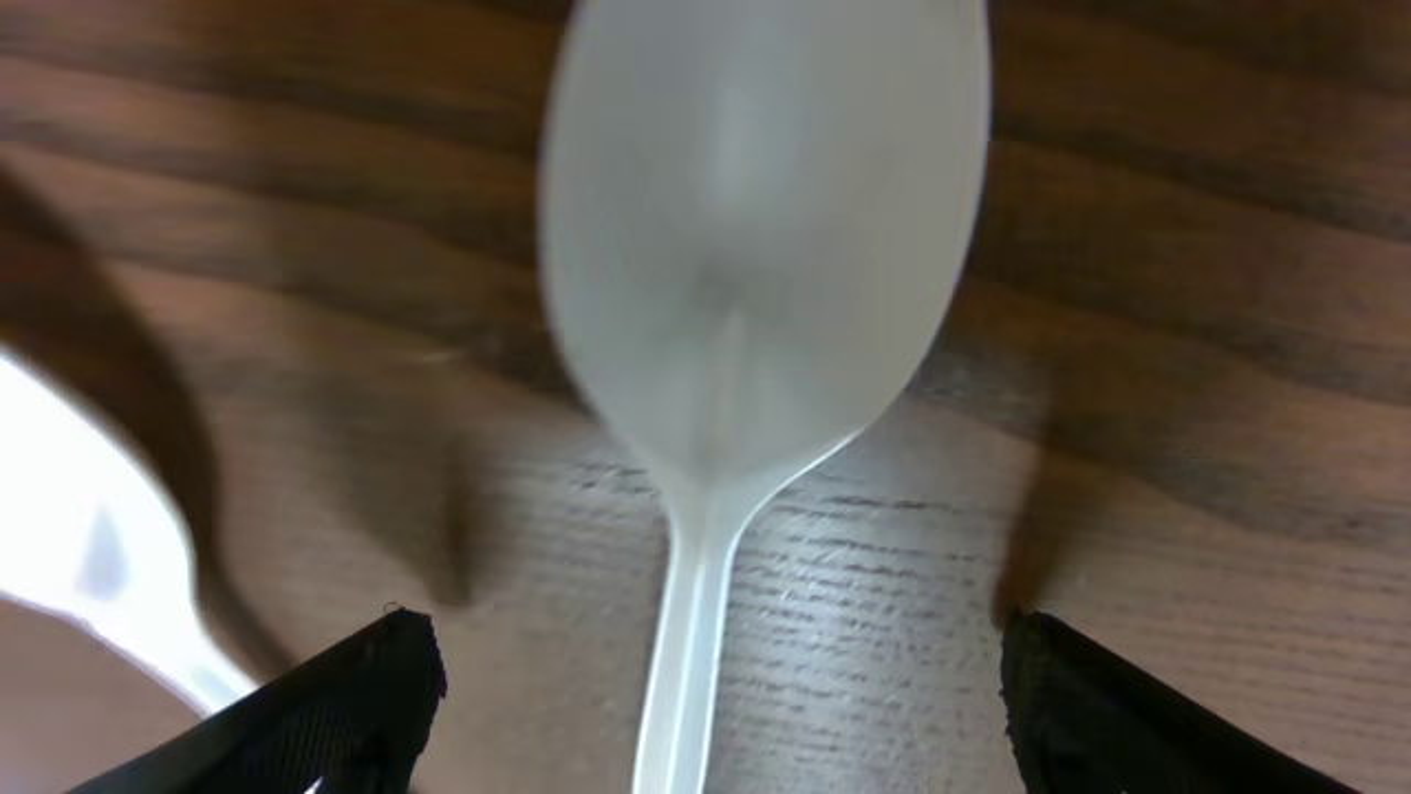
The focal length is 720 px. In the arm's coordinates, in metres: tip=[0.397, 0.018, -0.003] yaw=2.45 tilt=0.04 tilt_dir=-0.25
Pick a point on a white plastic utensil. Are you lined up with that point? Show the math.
White plastic utensil: pixel (95, 541)
Spot straight below the gripper: (705, 626)
Gap right in the picture ≈ -0.081 m
Gap up in the picture ≈ 0.012 m
Picture right, in the arm's axes = (cos(yaw), sin(yaw)) = (cos(2.45), sin(2.45)) = (-0.770, 0.638)
Picture up, in the arm's axes = (-sin(yaw), cos(yaw)) = (-0.638, -0.770)
Move = gap right × picture right + gap up × picture up = -0.081 × (-0.770, 0.638) + 0.012 × (-0.638, -0.770) = (0.055, -0.061) m
Target = tip + move = (0.397, 0.018) + (0.055, -0.061) = (0.452, -0.043) m
Distance to move = √(0.055² + (-0.061)²) = 0.082 m
Lined up (within 0.02 m)? 0.082 ≥ 0.02, so no
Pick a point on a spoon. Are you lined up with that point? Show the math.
Spoon: pixel (772, 122)
Spot straight below the gripper: (705, 626)
Gap right in the picture ≈ 0.006 m
Gap up in the picture ≈ 0.065 m
Picture right, in the arm's axes = (cos(yaw), sin(yaw)) = (cos(2.45), sin(2.45)) = (-0.770, 0.638)
Picture up, in the arm's axes = (-sin(yaw), cos(yaw)) = (-0.638, -0.770)
Move = gap right × picture right + gap up × picture up = 0.006 × (-0.770, 0.638) + 0.065 × (-0.638, -0.770) = (-0.046, -0.046) m
Target = tip + move = (0.397, 0.018) + (-0.046, -0.046) = (0.351, -0.028) m
Distance to move = √((-0.046)² + (-0.046)²) = 0.065 m
Lined up (within 0.02 m)? 0.065 ≥ 0.02, so no
